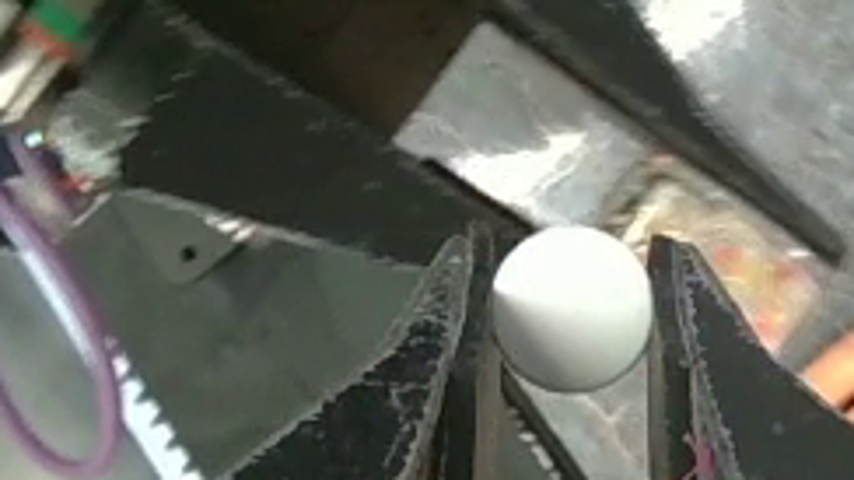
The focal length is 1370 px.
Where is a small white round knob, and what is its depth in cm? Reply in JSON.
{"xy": [575, 317], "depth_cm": 12.7}
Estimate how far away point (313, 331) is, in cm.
52.3
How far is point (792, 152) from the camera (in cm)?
49.6
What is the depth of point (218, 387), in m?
0.528
